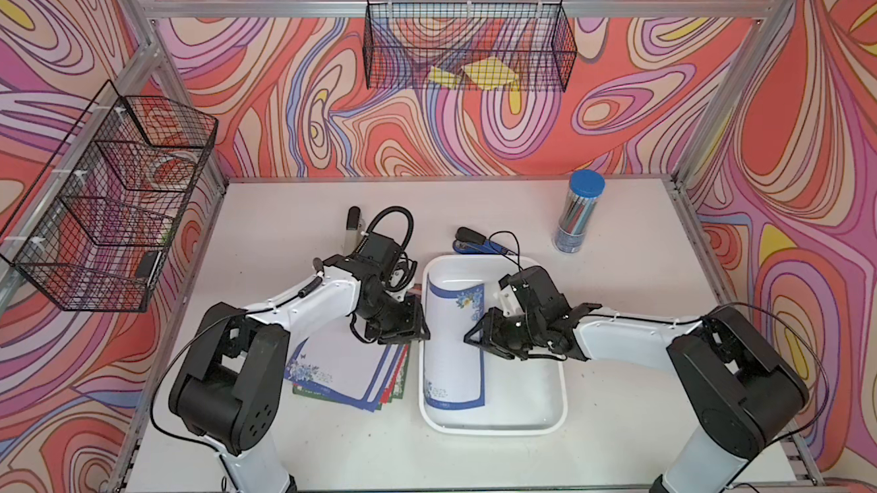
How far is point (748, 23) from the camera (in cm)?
95.0
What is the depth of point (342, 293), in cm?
63.1
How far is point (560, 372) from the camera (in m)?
0.835
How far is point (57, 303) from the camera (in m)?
0.679
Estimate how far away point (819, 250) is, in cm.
82.5
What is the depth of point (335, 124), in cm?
114.9
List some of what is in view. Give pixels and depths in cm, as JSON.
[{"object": "yellow sticky note large", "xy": [489, 73], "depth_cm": 92.5}, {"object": "yellow sticky note small", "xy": [449, 80], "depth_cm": 85.0}, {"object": "blue lid pen tube", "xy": [587, 186], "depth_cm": 94.9}]
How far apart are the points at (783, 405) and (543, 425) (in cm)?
43.2
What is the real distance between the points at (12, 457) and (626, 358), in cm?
81.9
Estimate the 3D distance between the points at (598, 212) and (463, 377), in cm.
42.7
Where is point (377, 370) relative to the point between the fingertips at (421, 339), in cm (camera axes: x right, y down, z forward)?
-8.2, 6.1, 1.5
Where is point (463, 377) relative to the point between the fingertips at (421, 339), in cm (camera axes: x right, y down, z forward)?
7.8, 6.6, -1.6
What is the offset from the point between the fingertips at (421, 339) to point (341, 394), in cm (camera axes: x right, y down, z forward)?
-14.3, 9.5, -1.7
